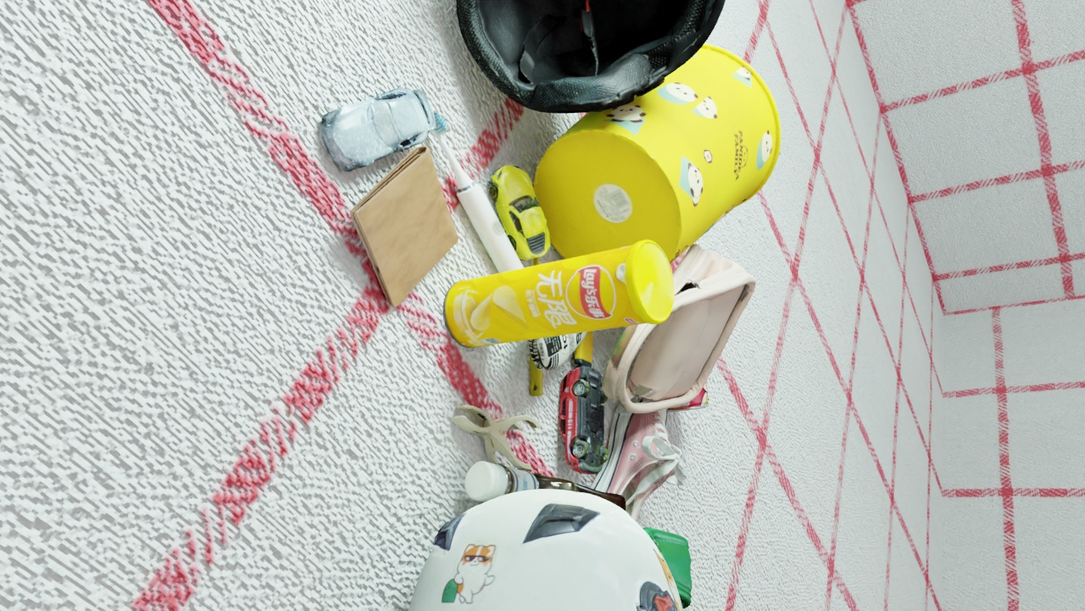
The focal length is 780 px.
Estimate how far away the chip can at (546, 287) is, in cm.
71.1
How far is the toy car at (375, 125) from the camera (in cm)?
68.9
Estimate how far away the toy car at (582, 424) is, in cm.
87.2
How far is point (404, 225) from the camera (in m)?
0.68
